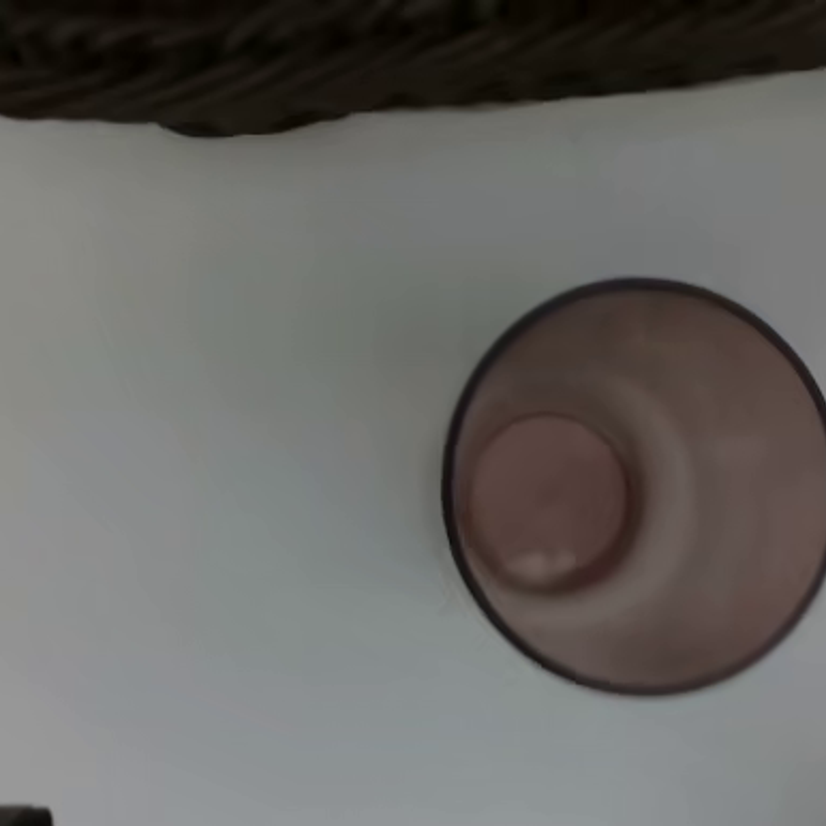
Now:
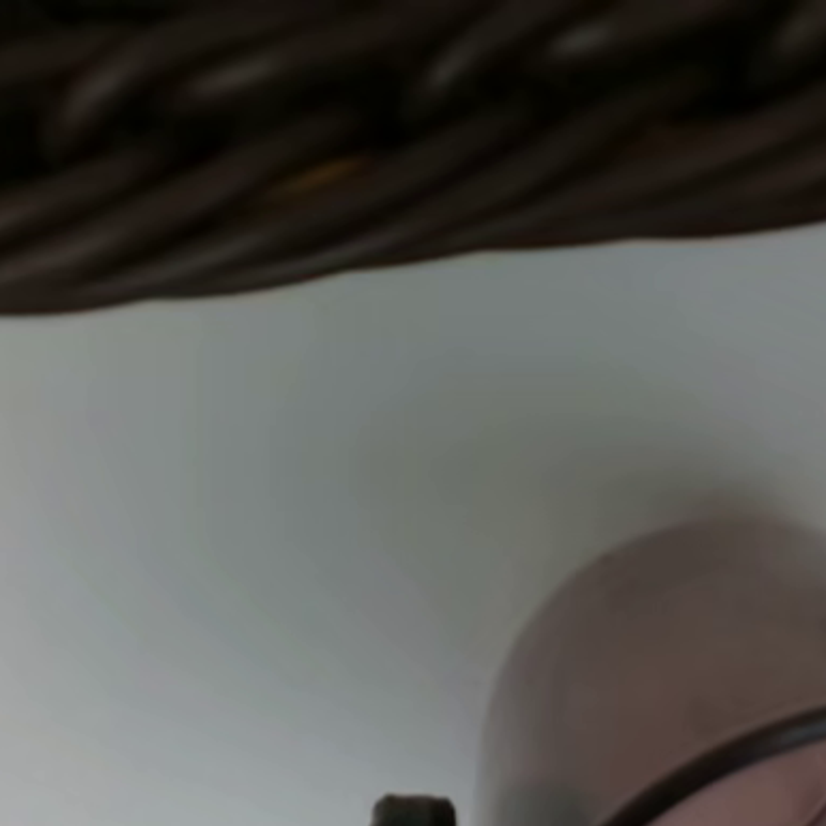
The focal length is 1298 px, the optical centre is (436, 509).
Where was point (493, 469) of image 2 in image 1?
[423, 309]
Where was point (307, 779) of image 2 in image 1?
[323, 494]
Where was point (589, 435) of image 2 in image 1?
[476, 287]
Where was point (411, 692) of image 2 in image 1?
[382, 440]
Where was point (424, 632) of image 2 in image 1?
[388, 404]
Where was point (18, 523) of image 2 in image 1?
[151, 348]
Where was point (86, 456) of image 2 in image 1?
[190, 308]
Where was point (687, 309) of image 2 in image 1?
[526, 215]
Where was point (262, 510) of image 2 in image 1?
[291, 336]
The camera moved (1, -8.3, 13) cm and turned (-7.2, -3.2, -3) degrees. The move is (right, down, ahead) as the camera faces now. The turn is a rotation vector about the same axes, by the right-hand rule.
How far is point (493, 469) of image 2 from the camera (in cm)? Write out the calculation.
Match in image 1: (423, 309)
Lens distortion: small
Corrected for the turn = (423, 309) rotated by (7.2, 3.2, 3) degrees = (511, 139)
Shift in y = 139 - 469 = -330 px
Pixels from centre = 139 - 509 = -370 px
Depth = (focal length * move down - pixels from centre * move ahead) / shift = (1298 * (-8.3) - (-370) * 13) / (-330) = (-10773.4 - (-4810)) / (-330) = -5963.4 / (-330) = 18.1 cm
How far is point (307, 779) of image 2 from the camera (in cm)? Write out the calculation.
Match in image 1: (323, 494)
Lens distortion: small
Corrected for the turn = (323, 494) rotated by (7.2, 3.2, 3) degrees = (400, 326)
Shift in y = 326 - 779 = -453 px
Pixels from centre = 326 - 509 = -183 px
Depth = (focal length * move down - pixels from centre * move ahead) / shift = (1298 * (-8.3) - (-183) * 13) / (-453) = (-10773.4 - (-2379)) / (-453) = -8394.4 / (-453) = 18.5 cm
